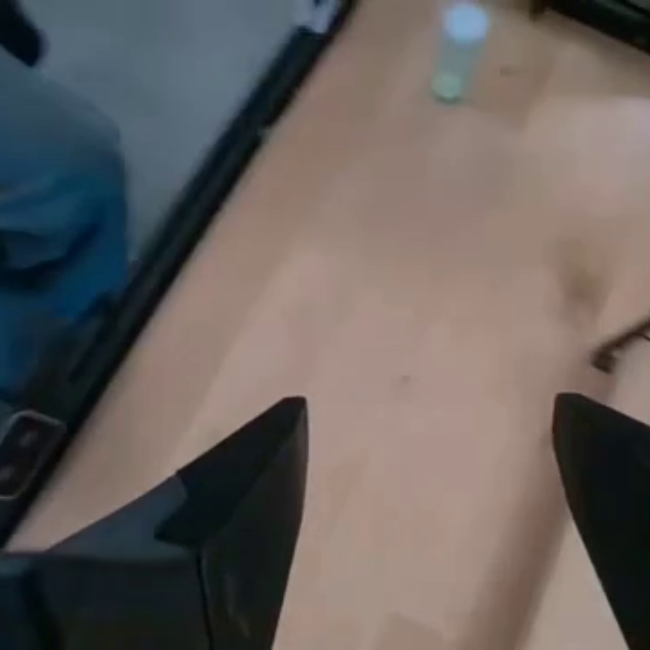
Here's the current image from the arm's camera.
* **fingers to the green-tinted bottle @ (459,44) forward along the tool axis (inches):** 11.1
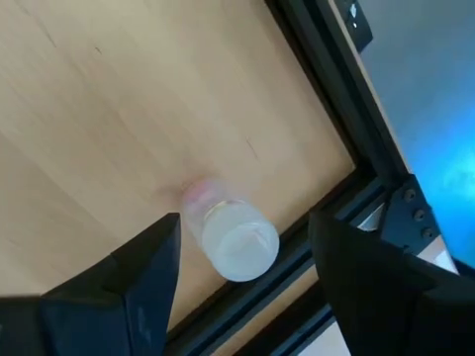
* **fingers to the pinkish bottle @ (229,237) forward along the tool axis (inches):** 1.0
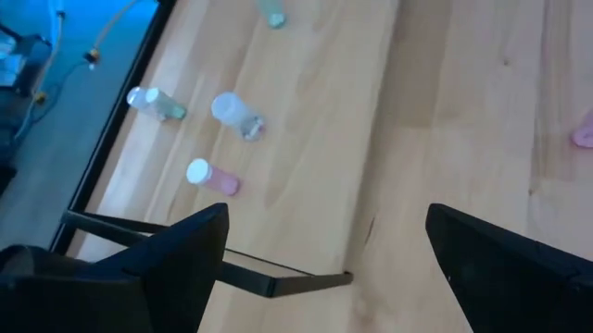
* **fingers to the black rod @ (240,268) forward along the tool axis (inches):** 1.6
